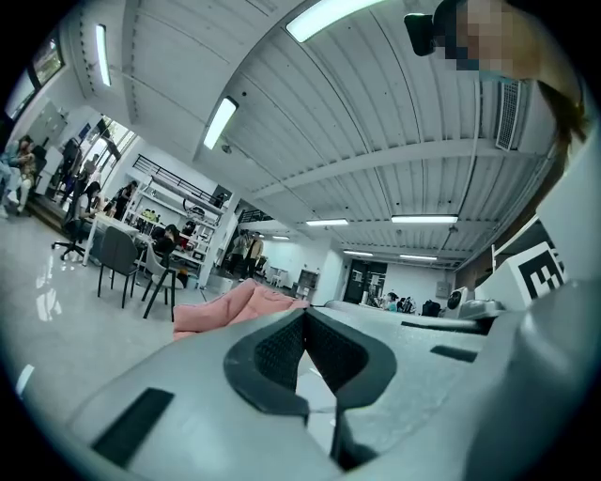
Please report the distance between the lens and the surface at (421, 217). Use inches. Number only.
84.5
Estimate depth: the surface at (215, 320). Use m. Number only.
0.803
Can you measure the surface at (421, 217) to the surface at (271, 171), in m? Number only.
3.078
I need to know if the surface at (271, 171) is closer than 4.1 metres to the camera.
Yep
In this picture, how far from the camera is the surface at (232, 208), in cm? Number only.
354.8
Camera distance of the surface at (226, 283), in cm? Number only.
287.6
